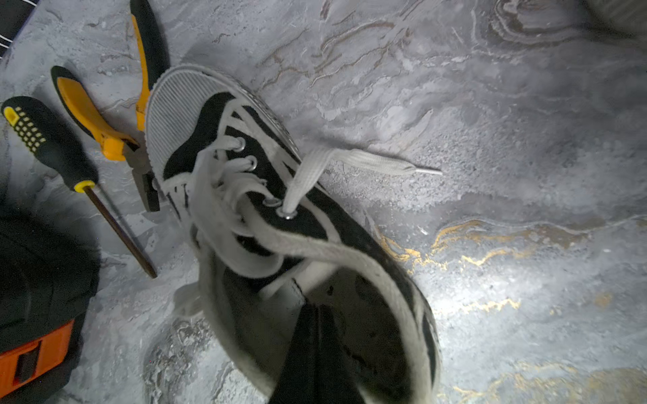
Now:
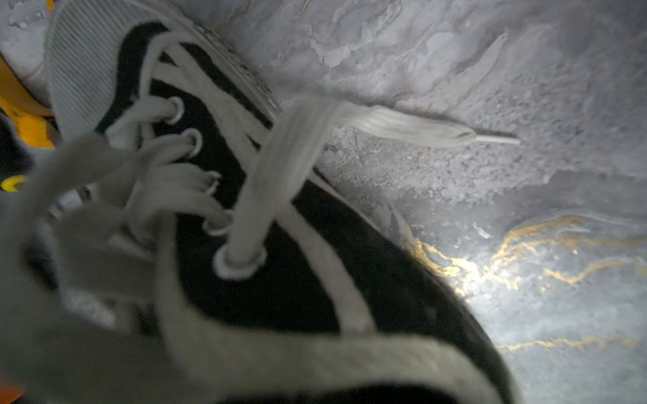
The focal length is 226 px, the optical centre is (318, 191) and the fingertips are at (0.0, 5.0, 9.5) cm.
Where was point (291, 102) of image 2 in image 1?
[302, 140]
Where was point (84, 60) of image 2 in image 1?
[178, 110]
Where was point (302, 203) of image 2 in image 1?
[311, 196]
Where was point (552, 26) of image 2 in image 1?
[457, 108]
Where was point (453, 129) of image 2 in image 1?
[402, 164]
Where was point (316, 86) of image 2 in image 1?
[318, 131]
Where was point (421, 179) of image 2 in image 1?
[384, 194]
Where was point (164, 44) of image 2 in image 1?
[234, 107]
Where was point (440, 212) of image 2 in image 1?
[396, 216]
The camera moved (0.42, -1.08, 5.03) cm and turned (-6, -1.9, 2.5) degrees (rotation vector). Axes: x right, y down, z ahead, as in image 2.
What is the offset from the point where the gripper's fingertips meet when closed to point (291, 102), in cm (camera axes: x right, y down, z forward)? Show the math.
In image 1: (302, 140)
Lens distortion: small
With the camera's turn undone = (302, 140) rotated by (6, 1.9, -2.5) degrees = (306, 115)
Shift in x = 306 - 291 = 15 px
Pixels from centre = 306 - 318 = -12 px
Depth = (focal length × move right - pixels from centre × move ahead) / shift = (226 × 0.42 - (-12) × 5.03) / 15 = (94.92 - (-60.36)) / 15 = 155.28 / 15 = 10.4 cm
Right of the camera ≈ -1.2 cm
Down from the camera ≈ -3.8 cm
Offset = (right, down, depth) - fingertips = (-1.2, -3.8, 10.4) - (0.0, 5.0, 9.5) = (-1.2, -8.8, 0.9) cm
Between the fingers? no
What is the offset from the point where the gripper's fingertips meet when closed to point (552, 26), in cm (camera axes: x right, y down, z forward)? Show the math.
In image 1: (457, 108)
Lens distortion: small
With the camera's turn undone = (457, 108) rotated by (6, 1.9, -2.5) degrees = (470, 71)
Shift in x = 470 - 552 = -82 px
Pixels from centre = 470 - 318 = 152 px
Depth = (focal length × move right - pixels from centre × move ahead) / shift = (226 × 0.42 - 152 × 5.03) / (-82) = (94.92 - 764.56) / (-82) = -669.64 / (-82) = 8.2 cm
Right of the camera ≈ 8.5 cm
Down from the camera ≈ -5.6 cm
Offset = (right, down, depth) - fingertips = (8.5, -5.6, 8.2) - (0.0, 5.0, 9.5) = (8.5, -10.6, -1.3) cm
Between the fingers? no
